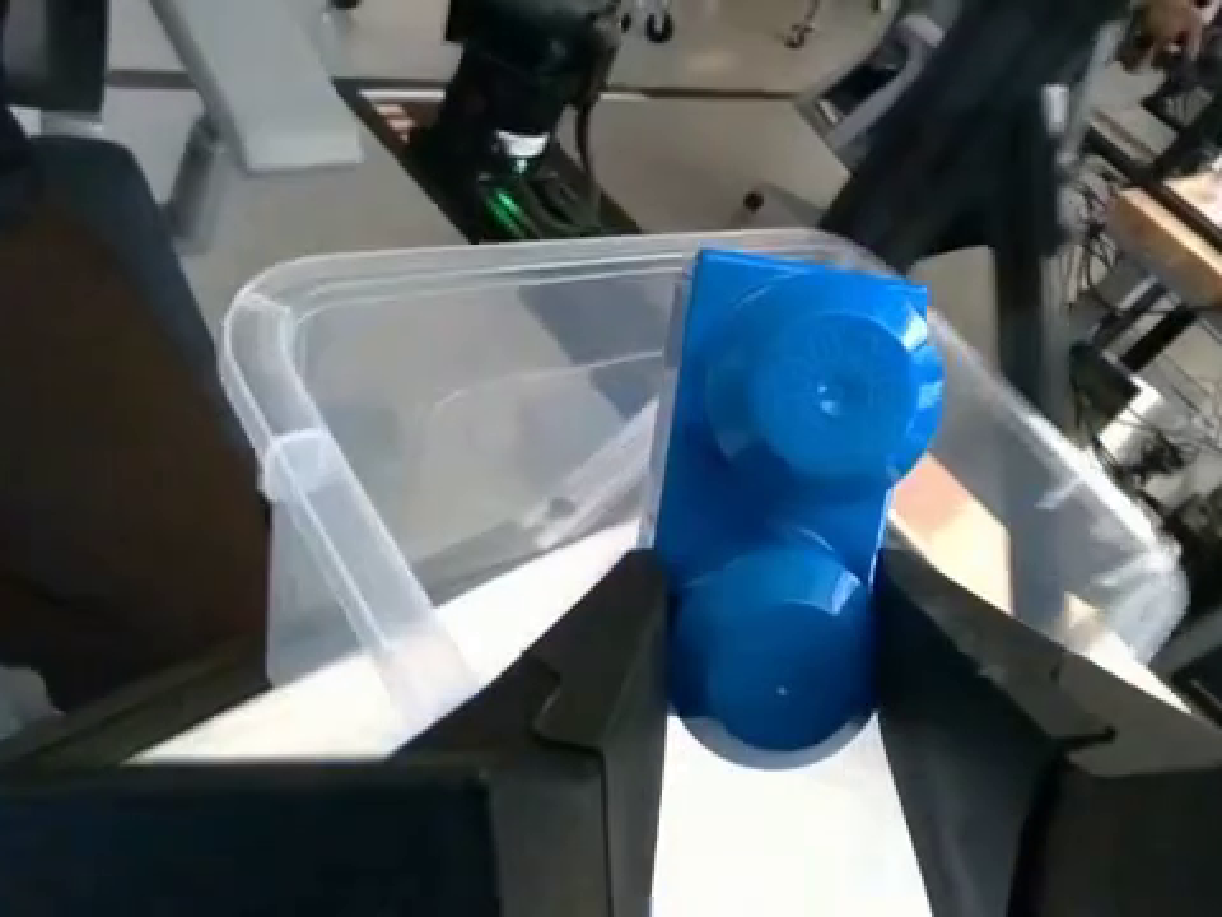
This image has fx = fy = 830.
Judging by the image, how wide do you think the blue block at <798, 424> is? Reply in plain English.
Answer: In reality, the blue block at <798, 424> is 27 millimetres wide.
